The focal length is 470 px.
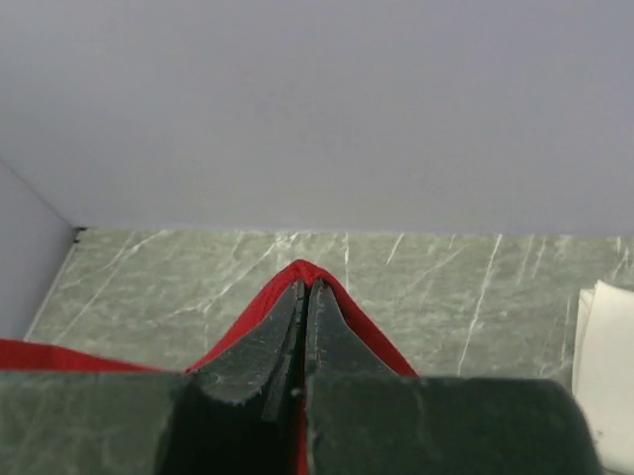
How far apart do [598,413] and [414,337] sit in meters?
0.23

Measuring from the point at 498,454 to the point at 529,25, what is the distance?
49.4 centimetres

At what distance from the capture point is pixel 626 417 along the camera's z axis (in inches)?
20.21

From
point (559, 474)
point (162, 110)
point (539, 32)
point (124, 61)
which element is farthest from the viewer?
point (162, 110)

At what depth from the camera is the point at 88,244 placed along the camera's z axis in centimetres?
91.5

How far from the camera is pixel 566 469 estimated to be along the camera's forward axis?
29 mm

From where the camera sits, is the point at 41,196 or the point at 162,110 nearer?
the point at 162,110

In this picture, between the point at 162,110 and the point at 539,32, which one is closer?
the point at 539,32

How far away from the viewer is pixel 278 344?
0.304ft

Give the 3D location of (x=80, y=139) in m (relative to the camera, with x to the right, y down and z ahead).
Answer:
(-0.361, -0.151, 0.718)

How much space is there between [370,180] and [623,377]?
1.300 ft

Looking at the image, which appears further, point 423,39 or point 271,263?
point 271,263

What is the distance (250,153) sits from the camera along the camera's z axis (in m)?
0.67

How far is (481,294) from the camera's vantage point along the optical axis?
66.8 cm

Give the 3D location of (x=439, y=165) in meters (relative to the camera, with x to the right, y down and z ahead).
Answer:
(0.163, -0.096, 0.617)

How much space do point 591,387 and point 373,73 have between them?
1.453ft

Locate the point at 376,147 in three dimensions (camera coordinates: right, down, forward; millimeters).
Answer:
(78, -118, 611)

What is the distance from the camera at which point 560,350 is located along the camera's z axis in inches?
23.63

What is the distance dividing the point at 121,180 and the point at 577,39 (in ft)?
2.25

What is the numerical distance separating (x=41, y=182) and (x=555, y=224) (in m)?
0.87

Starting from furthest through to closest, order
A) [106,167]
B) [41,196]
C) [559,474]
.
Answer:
1. [41,196]
2. [106,167]
3. [559,474]

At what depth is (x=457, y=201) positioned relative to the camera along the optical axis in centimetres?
67.2

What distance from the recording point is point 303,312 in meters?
0.12
